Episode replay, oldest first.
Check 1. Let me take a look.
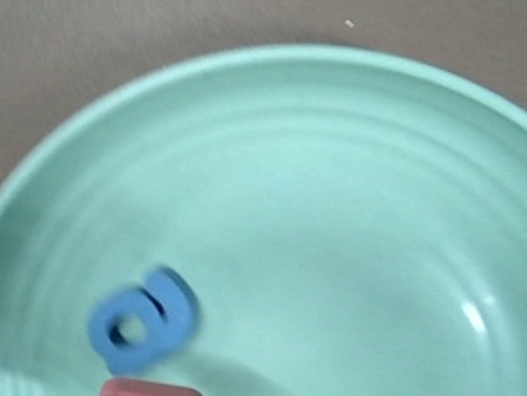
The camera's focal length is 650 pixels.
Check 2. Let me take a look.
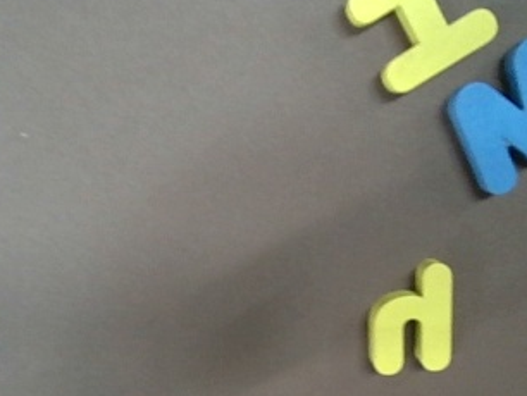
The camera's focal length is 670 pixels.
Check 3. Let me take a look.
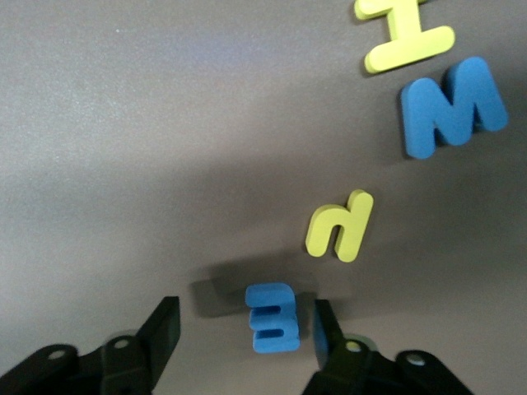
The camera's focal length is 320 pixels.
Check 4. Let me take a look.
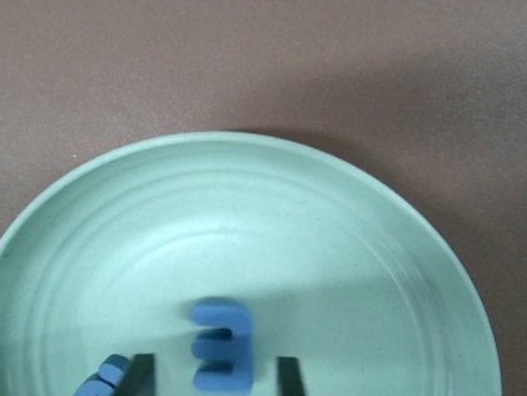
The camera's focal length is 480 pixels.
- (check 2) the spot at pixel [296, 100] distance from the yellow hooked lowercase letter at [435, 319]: 2.9 in
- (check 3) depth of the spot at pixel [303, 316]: 6.5 in
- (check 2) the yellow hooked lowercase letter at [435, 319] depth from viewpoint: 7.6 in
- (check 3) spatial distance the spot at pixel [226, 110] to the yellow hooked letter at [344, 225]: 2.8 in
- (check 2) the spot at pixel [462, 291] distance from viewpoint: 7.9 in
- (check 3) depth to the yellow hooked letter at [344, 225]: 5.5 in
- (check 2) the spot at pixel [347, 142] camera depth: 7.6 in
